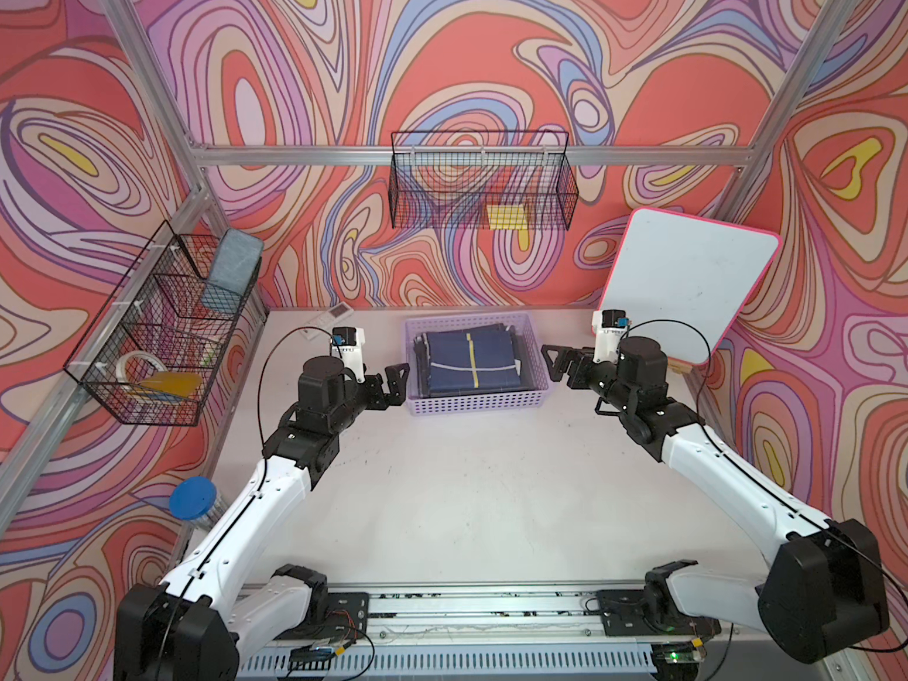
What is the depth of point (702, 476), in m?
0.527
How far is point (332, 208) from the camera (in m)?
1.030
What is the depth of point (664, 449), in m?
0.584
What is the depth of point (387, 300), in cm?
124.1
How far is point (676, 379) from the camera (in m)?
1.075
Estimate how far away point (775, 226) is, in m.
0.857
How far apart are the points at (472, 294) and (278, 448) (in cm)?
79.0
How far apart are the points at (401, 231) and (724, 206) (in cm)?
76.5
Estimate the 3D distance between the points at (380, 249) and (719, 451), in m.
0.871
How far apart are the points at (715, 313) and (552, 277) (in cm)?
41.1
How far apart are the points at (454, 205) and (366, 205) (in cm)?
20.9
